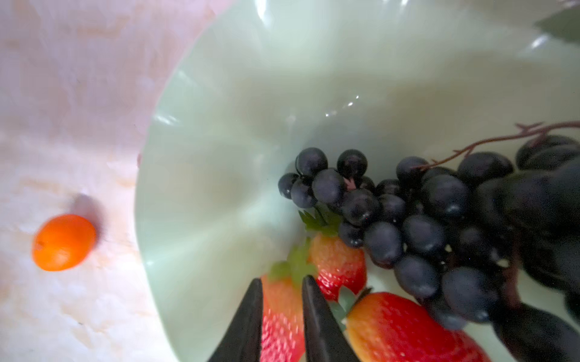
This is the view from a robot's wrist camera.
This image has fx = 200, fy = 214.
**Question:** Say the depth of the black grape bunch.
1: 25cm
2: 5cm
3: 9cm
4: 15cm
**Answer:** 3: 9cm

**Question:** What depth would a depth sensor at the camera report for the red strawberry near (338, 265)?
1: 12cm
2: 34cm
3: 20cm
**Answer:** 1: 12cm

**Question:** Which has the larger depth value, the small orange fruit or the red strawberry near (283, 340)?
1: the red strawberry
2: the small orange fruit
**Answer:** 2: the small orange fruit

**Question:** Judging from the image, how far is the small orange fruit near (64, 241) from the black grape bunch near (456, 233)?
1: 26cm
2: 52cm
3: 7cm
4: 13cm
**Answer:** 1: 26cm

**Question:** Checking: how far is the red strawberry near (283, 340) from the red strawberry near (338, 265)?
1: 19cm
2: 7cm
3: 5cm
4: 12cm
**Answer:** 3: 5cm

